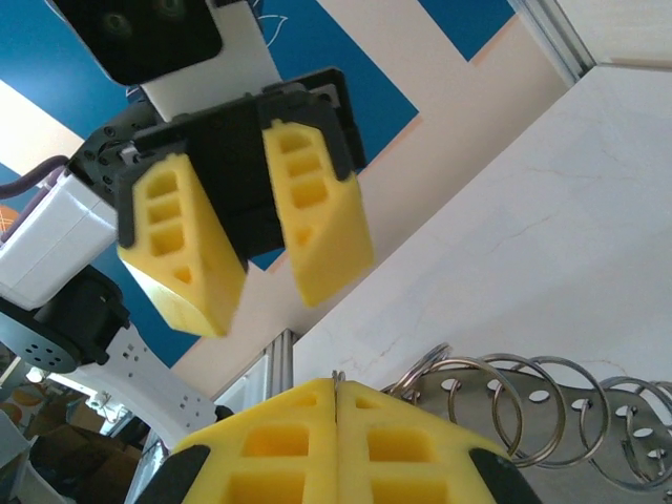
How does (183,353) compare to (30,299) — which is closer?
(30,299)

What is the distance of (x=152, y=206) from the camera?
5.07 inches

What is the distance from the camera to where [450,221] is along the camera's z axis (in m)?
0.669

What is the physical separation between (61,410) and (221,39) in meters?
3.411

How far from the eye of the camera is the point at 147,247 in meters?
0.120

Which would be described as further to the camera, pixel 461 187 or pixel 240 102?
pixel 461 187

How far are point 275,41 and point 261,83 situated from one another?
1.775 ft

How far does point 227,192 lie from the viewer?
0.172 m

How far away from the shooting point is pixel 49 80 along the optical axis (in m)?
0.634

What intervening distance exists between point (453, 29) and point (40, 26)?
0.623 meters

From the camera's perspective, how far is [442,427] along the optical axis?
0.227 feet

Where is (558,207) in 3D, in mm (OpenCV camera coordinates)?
(278, -55, 508)

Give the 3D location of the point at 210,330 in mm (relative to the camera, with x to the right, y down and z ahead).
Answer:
(-34, 22, 115)

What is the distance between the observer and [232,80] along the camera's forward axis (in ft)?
0.524

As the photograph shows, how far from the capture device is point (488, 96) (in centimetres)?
70.3

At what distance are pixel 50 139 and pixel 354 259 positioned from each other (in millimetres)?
749

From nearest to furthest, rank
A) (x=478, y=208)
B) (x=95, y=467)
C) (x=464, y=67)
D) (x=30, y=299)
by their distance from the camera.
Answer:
(x=30, y=299), (x=478, y=208), (x=464, y=67), (x=95, y=467)
